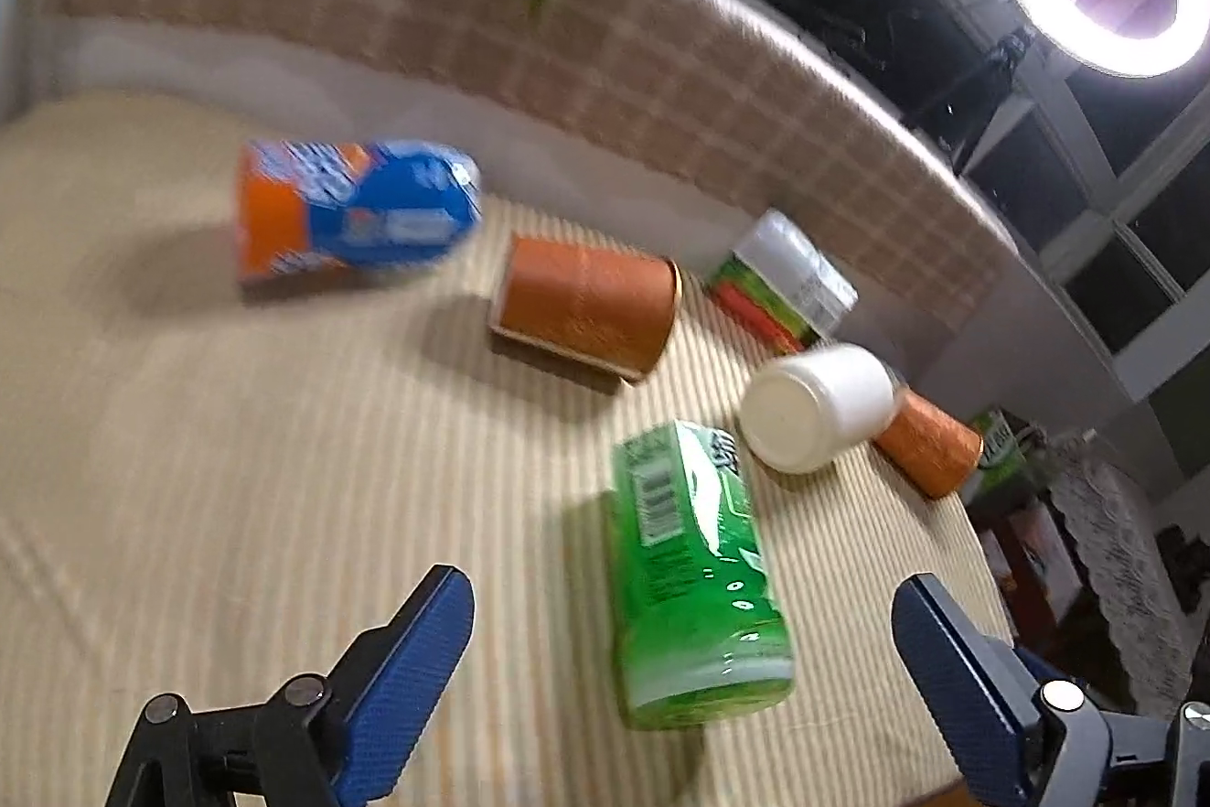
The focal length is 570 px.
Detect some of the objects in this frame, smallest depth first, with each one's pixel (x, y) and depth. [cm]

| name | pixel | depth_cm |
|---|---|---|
| green bottle | [701, 639] | 18.7 |
| blue and orange bottle | [304, 206] | 19.2 |
| brown cylindrical container | [614, 310] | 27.3 |
| white plastic container | [797, 413] | 33.0 |
| brown cylindrical container | [937, 452] | 43.6 |

